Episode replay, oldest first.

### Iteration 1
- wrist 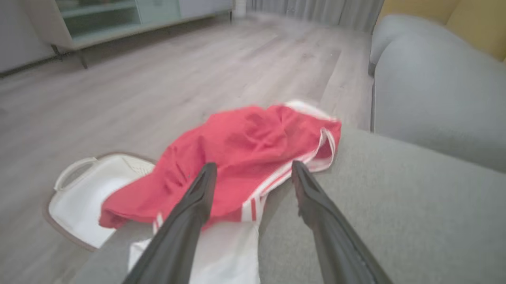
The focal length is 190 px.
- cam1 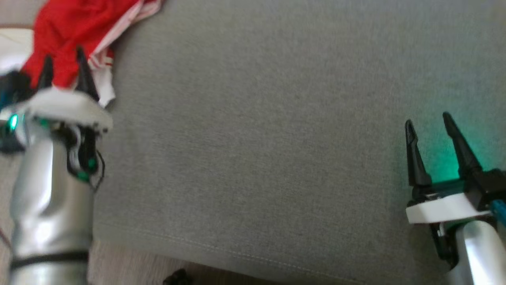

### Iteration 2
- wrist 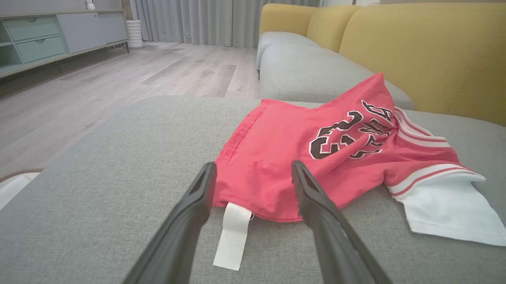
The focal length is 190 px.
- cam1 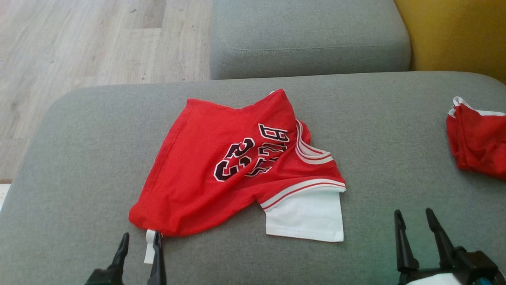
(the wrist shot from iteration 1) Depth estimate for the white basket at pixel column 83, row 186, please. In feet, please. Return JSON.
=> {"estimate_ft": 1.6}
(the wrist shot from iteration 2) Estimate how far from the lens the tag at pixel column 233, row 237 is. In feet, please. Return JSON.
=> {"estimate_ft": 0.6}
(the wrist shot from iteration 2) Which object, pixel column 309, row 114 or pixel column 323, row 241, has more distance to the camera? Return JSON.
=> {"estimate": "pixel column 309, row 114"}
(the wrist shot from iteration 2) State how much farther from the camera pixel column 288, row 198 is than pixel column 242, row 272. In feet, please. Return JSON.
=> {"estimate_ft": 0.1}
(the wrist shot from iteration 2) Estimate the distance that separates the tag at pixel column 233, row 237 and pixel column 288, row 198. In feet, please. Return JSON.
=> {"estimate_ft": 0.2}
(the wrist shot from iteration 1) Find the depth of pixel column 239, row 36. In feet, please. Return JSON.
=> {"estimate_ft": 6.9}
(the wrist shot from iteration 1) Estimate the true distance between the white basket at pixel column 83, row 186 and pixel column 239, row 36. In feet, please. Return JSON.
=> {"estimate_ft": 7.0}
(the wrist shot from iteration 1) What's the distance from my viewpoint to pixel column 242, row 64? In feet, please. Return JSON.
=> {"estimate_ft": 4.9}
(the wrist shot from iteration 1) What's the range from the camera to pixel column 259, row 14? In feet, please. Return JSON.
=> {"estimate_ft": 10.5}
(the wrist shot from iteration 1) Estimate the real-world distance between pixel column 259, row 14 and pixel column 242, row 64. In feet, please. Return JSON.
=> {"estimate_ft": 7.7}
